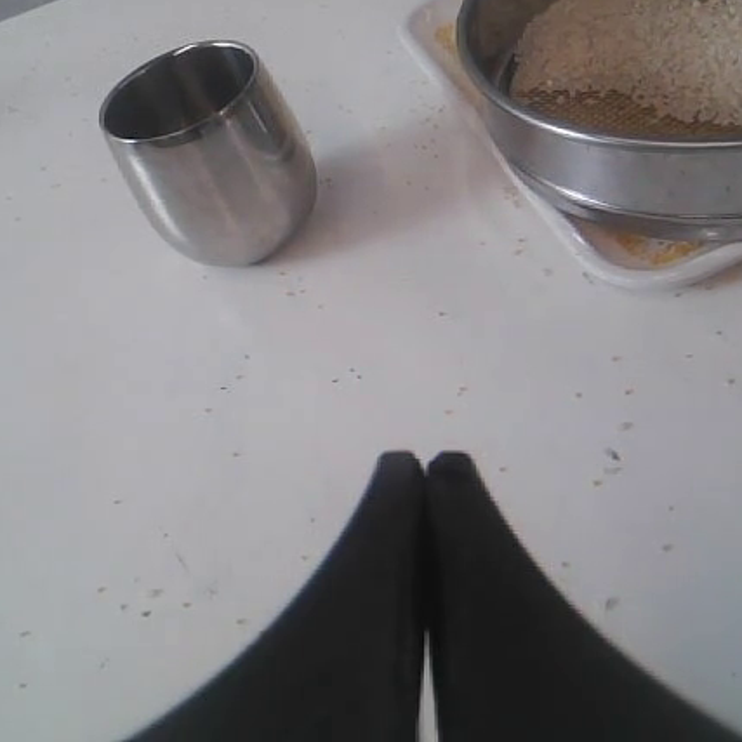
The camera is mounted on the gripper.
Calculate the distance from the tray near (624, 254) to the cup near (205, 152). Give it in cm. Format: JSON
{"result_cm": 16.1}
How wide is the cup, so I know how far to open the claw in cm? Format: JSON
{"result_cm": 7.1}
Which one is less deep in the scene, the tray or the sieve? Format: JSON
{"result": "sieve"}
